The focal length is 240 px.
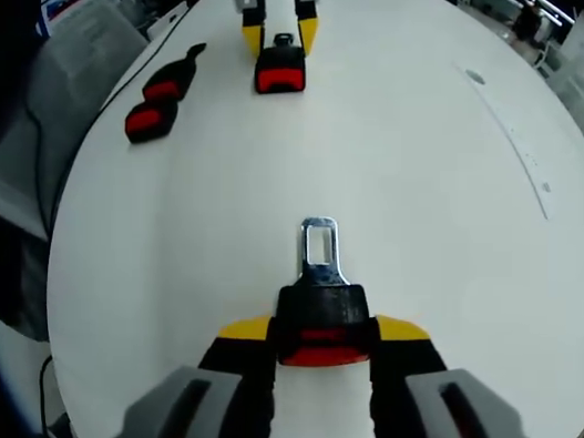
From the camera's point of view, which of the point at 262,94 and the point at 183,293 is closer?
the point at 183,293

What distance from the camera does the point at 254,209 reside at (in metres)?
0.162

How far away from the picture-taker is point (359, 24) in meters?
0.297

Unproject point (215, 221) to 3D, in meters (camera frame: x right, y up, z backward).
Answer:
(-0.054, -0.002, -0.159)

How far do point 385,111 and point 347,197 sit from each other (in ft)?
0.354

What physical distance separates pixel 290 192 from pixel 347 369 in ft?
0.409

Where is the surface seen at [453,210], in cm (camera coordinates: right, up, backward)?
(12.8, 0.7, -15.5)

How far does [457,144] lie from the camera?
181 millimetres

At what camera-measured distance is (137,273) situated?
146 millimetres

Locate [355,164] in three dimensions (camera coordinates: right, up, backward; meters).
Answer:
(0.048, 0.042, -0.173)

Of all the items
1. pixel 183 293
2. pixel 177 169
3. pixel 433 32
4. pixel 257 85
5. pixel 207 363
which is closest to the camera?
pixel 207 363

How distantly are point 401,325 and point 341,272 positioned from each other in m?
0.058

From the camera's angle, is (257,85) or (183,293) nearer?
(183,293)

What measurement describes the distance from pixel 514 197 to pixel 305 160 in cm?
21.6

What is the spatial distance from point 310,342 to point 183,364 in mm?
93

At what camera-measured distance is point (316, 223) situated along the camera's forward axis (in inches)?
6.11

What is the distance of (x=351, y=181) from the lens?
0.548 feet

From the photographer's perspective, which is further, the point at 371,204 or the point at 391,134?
the point at 391,134

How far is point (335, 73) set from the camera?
8.79 inches

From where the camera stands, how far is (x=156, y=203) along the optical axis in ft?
0.550

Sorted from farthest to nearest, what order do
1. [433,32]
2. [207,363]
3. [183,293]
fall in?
[433,32] > [183,293] > [207,363]

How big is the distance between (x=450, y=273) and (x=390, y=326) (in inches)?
3.33

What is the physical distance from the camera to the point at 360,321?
10.4 centimetres
